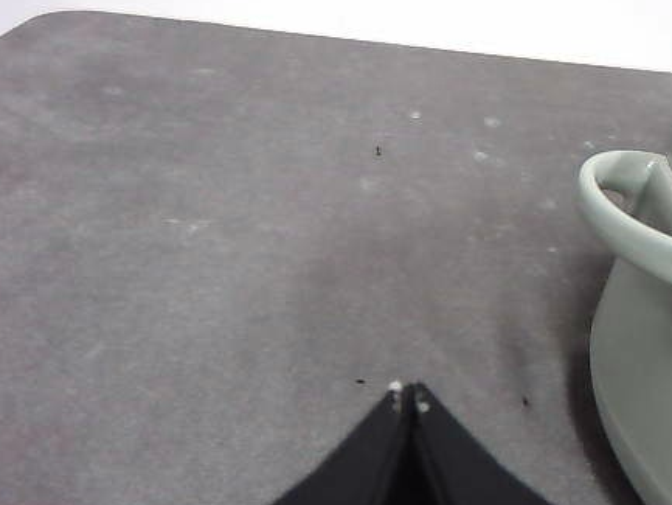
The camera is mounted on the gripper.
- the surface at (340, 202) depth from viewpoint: 44.0 cm.
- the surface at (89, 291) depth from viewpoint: 35.1 cm.
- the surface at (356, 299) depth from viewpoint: 35.6 cm.
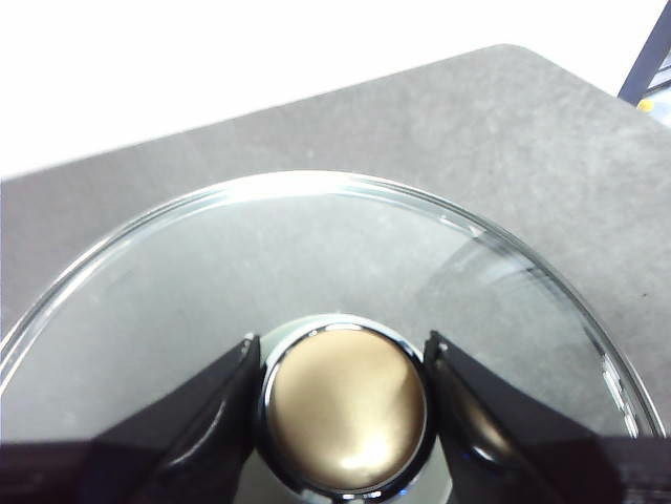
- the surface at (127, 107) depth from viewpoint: 60.3 cm.
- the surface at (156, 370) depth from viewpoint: 39.5 cm.
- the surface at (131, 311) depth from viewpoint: 42.2 cm.
